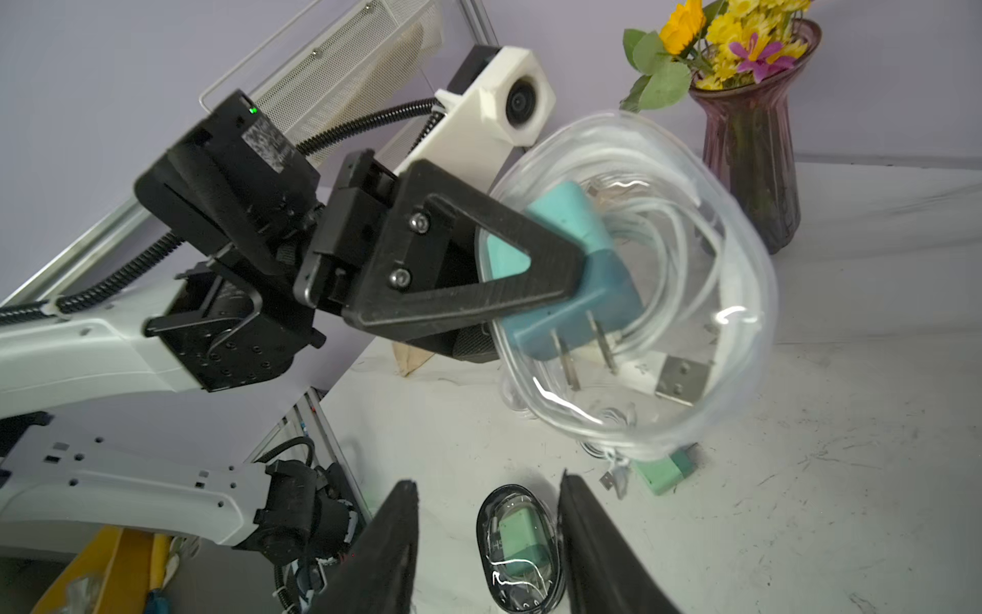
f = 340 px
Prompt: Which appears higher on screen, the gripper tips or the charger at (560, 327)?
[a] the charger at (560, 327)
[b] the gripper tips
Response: [a]

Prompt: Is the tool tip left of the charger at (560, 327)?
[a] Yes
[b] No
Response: [a]

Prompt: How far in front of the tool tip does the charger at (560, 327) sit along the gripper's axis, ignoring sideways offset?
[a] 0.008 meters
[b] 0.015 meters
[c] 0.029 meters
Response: [c]

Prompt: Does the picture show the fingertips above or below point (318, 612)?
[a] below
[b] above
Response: [b]

